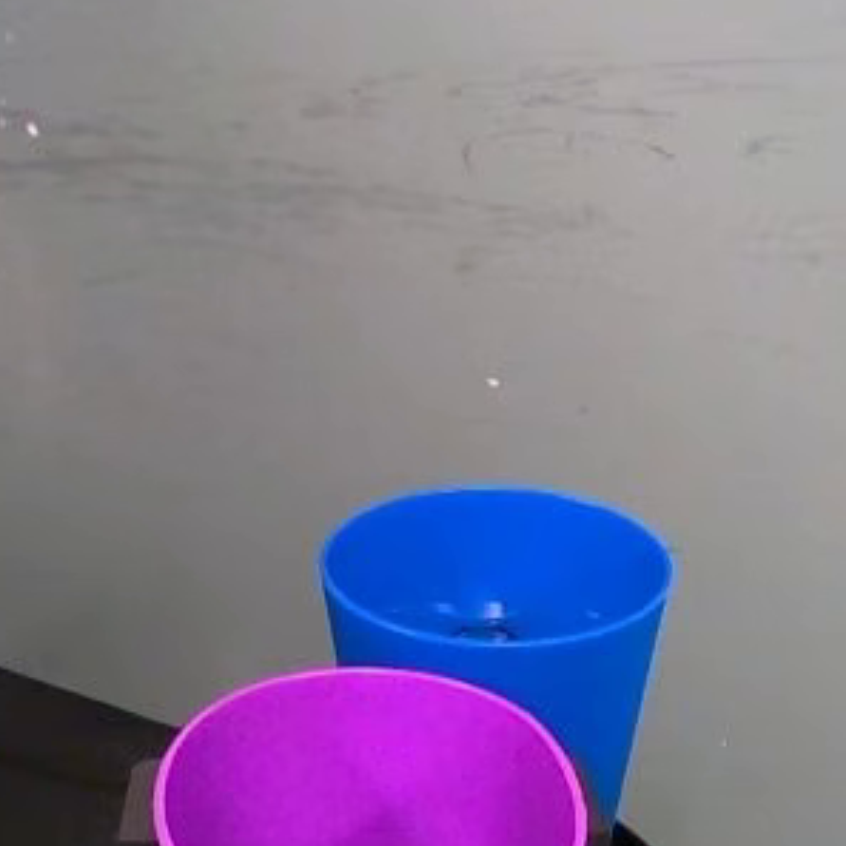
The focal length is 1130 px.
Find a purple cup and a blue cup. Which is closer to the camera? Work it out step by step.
Purple cup: pixel (371, 827), depth ≈ 16.0 cm
Blue cup: pixel (511, 591), depth ≈ 22.8 cm
Comparison: 16.0 < 22.8
Closer to the camera: purple cup
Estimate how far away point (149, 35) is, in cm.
66.8
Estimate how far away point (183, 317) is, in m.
0.738
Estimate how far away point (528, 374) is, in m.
0.628
